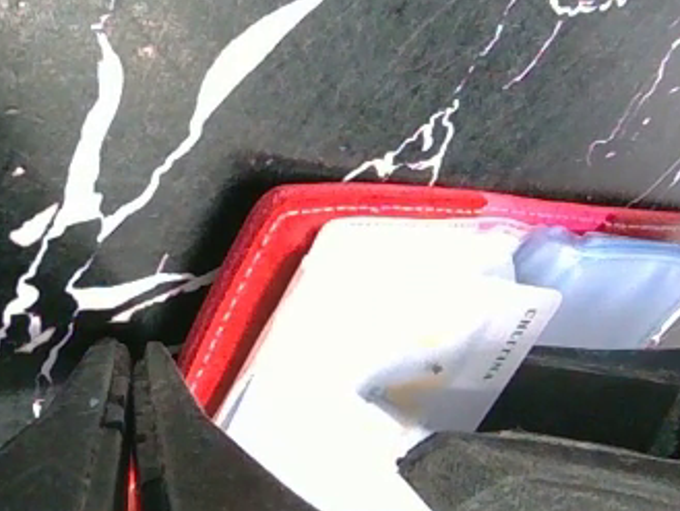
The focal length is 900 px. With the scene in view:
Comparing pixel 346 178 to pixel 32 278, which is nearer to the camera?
pixel 32 278

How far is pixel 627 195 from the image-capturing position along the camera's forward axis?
214 millimetres

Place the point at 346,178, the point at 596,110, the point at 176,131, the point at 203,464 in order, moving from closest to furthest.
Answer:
the point at 203,464, the point at 176,131, the point at 346,178, the point at 596,110

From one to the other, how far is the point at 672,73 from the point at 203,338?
0.107m

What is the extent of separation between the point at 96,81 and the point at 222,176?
30 mm

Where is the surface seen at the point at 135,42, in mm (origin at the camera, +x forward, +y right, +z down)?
(107, -25, -26)

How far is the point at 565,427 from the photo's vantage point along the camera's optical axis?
0.203 metres

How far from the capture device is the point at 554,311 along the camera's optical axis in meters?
0.198

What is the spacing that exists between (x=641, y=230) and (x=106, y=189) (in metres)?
0.144

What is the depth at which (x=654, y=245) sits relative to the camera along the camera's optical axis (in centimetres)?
22.3

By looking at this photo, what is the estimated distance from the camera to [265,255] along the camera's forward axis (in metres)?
0.140

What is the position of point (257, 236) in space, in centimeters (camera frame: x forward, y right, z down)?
(13.8, -1.3, -0.3)

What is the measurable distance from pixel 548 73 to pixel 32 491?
0.119 m

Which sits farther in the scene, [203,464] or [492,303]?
[492,303]

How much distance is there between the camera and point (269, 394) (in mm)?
159

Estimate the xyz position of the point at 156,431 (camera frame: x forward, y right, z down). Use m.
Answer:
(0.097, -0.020, 0.019)

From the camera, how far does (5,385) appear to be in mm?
135

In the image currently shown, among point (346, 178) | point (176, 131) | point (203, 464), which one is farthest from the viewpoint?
point (346, 178)

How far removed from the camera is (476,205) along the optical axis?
0.577 ft

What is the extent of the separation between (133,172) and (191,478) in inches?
2.01

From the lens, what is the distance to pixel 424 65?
142 mm

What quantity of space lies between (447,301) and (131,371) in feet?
0.226

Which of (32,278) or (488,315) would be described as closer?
(32,278)
